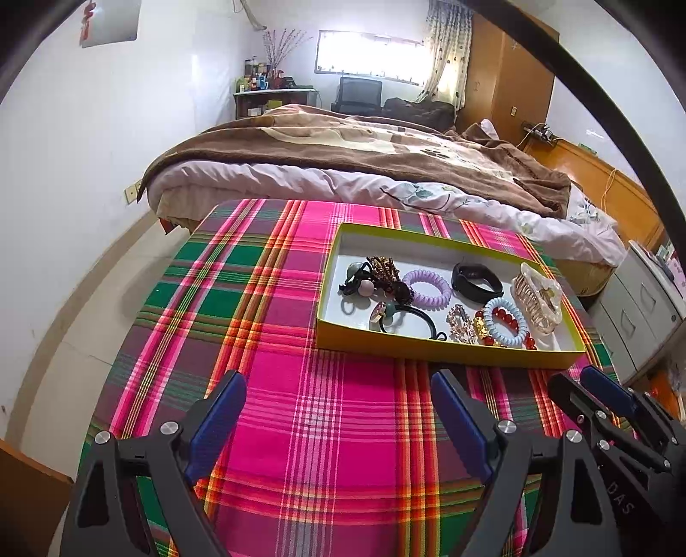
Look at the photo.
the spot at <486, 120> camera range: 149.1 centimeters
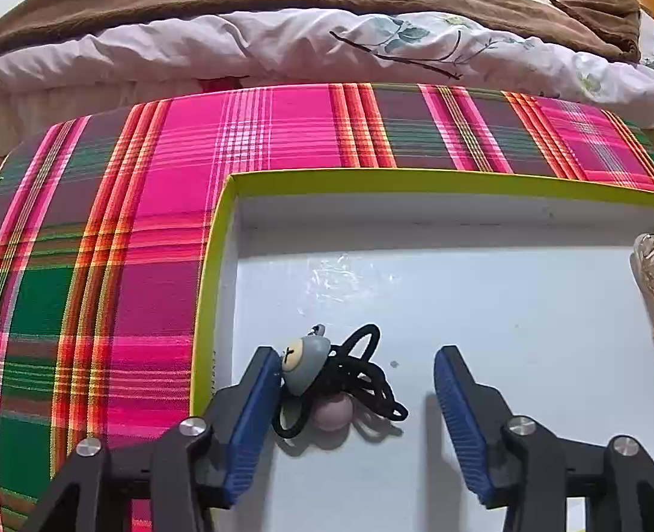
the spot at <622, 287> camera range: 15.9 centimeters
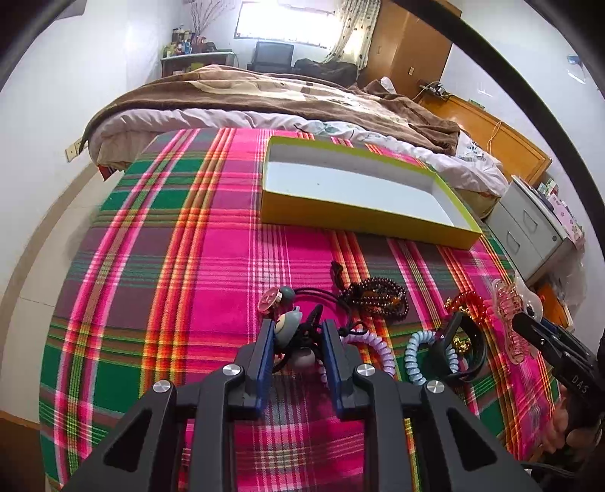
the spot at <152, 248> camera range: 16.7 centimeters
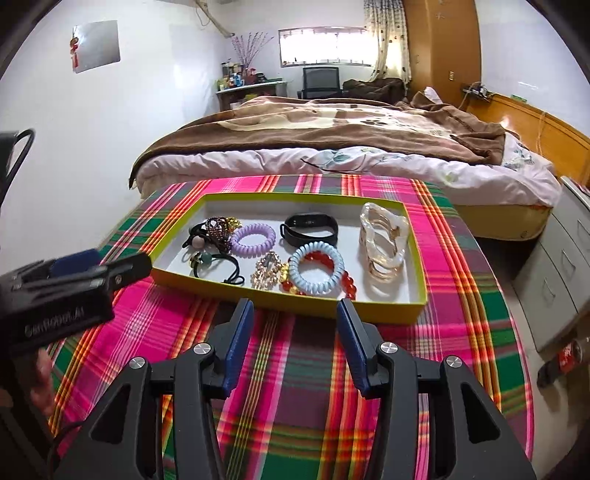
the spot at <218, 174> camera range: 68.4 centimeters
